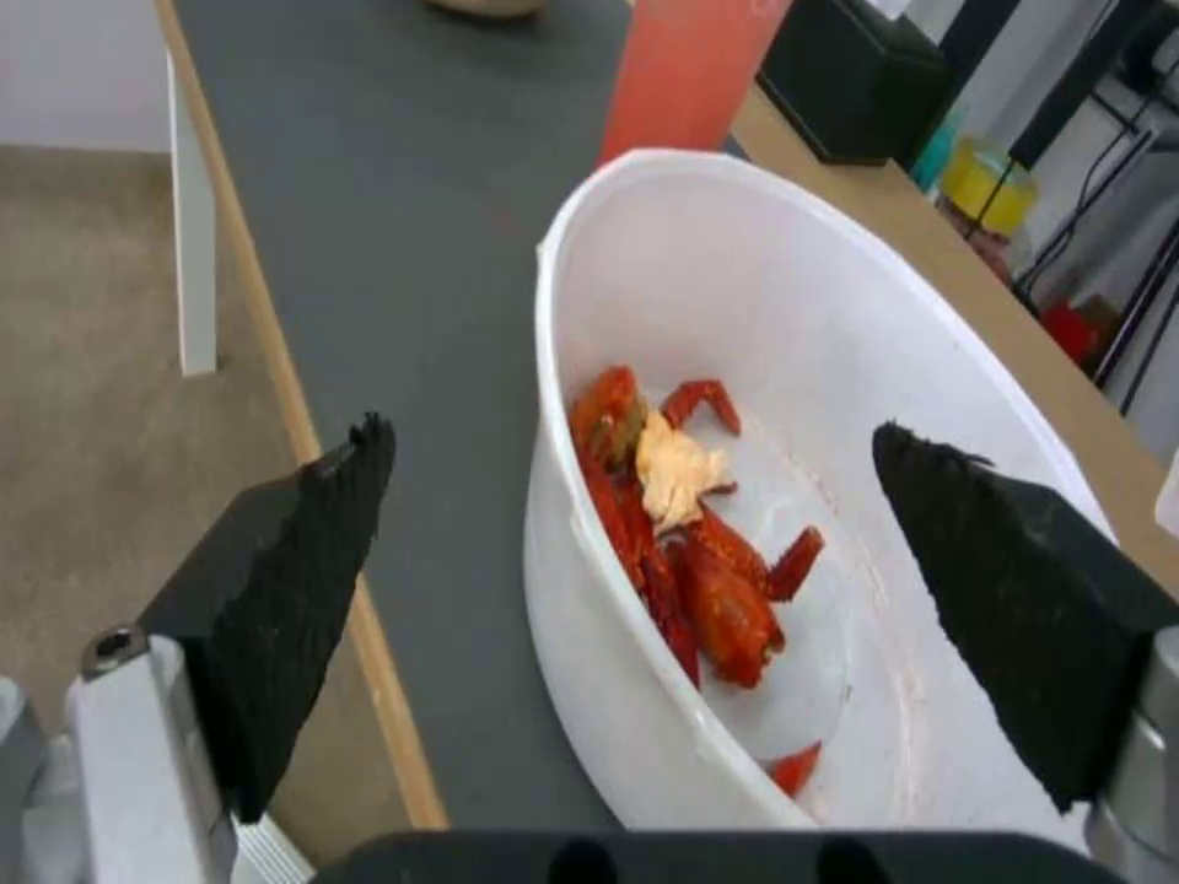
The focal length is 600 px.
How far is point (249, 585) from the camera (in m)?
0.081
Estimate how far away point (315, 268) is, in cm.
30.7
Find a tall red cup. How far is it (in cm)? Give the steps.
Location: (694, 53)
Edge pixels: (620, 64), (746, 93)
Size in pixels = √((746 - 620)² + (93 - 64)²) = 129 px
Actual size ≈ 6.6 cm
Distance from the camera = focal length × actual size / size in pixels = 600 × 6.6 / 129 = 30.7 cm
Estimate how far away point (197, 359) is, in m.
1.036
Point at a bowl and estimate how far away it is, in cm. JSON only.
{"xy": [689, 265], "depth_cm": 28.3}
